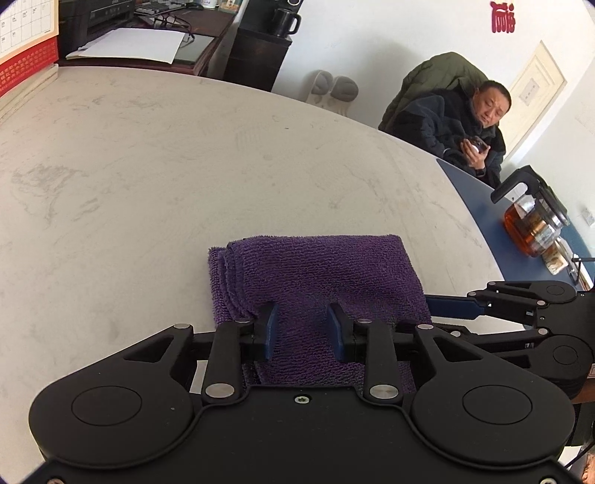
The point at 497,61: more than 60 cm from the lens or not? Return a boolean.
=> True
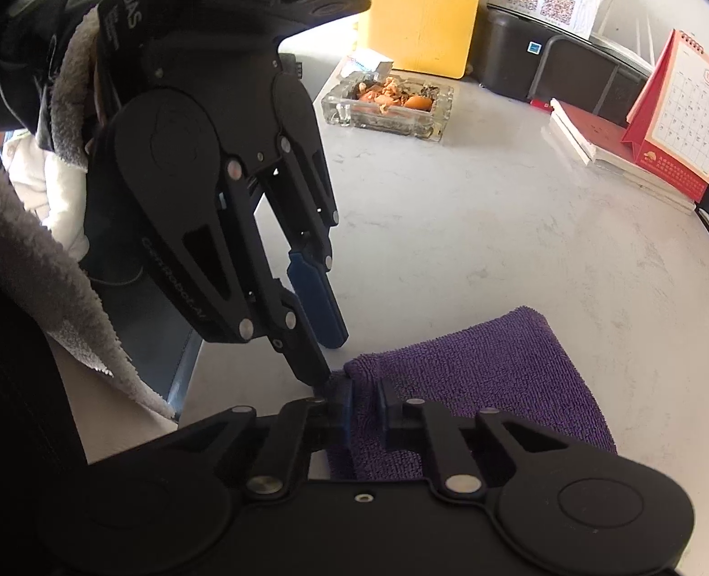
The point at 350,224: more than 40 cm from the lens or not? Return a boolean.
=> False
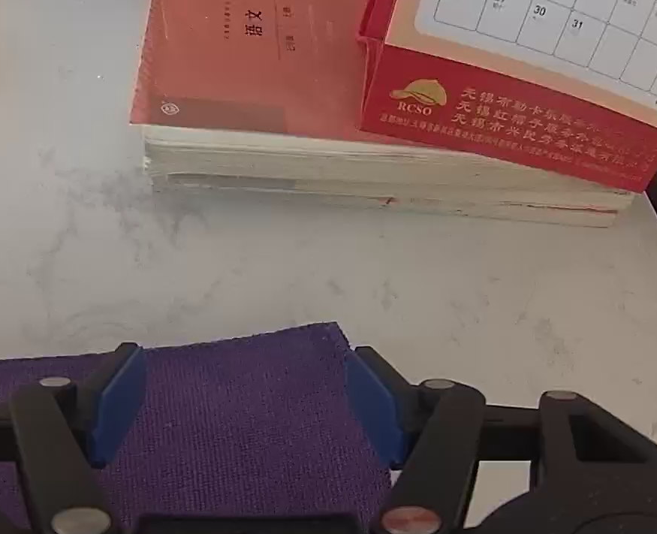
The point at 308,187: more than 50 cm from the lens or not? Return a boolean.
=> False
